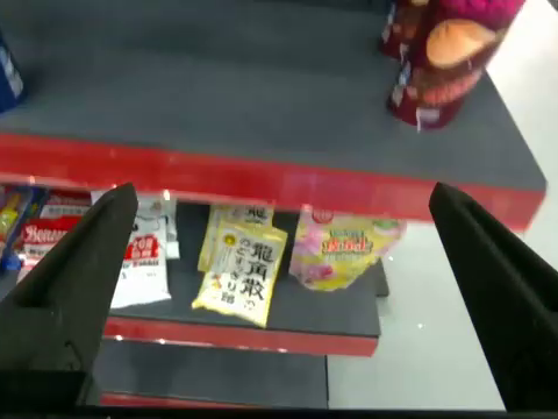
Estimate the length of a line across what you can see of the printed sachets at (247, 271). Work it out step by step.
True span ≈ 12.2 cm
Opposite edges: (211, 261), (275, 279)
Span in pixels = √((275 - 211)² + (279 - 261)²) = 66 px
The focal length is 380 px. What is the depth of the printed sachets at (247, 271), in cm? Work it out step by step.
Depth = focal length · true span / span in pixels = 380 · 12.2 / 66 = 70.2 cm
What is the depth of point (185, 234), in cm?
76.4
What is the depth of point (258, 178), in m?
0.320
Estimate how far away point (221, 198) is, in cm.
32.9
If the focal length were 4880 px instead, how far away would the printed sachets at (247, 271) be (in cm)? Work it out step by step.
Depth = focal length · true span / span in pixels = 4880 · 12.2 / 66 = 902.1 cm
